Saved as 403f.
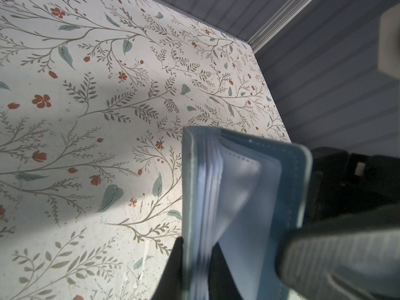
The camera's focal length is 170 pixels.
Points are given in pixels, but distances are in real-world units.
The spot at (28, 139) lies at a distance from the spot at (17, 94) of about 48 millimetres.
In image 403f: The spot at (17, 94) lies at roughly 171 millimetres from the camera.
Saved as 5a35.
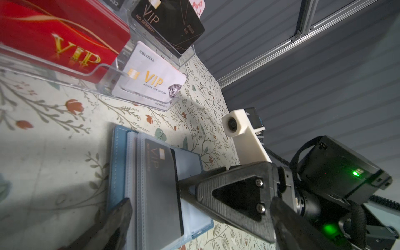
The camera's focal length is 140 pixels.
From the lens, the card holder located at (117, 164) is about 114 millimetres away.
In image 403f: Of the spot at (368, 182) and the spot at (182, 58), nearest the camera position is the spot at (368, 182).
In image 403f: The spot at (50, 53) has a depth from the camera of 204 millimetres.
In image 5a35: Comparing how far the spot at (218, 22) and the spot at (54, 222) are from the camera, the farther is the spot at (218, 22).
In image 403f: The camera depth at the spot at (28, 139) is 166 millimetres.
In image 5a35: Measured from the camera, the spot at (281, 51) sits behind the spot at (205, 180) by 572 millimetres.
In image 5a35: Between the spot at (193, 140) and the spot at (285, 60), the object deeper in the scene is the spot at (285, 60).
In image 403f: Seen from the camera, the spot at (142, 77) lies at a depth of 278 millimetres.
